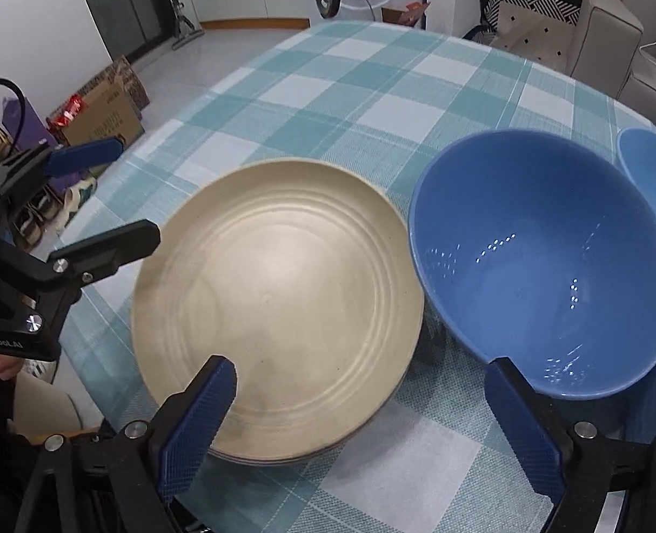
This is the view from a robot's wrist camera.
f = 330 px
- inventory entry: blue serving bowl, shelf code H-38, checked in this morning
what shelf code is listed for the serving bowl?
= shelf code H-38
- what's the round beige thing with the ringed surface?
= it's a plate, apparently sitting on top of a stack.
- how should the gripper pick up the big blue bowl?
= grip it gently by the rim and keep it level as you lift.
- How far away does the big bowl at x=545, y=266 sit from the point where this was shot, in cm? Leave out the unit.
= 20.0
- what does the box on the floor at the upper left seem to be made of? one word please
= cardboard
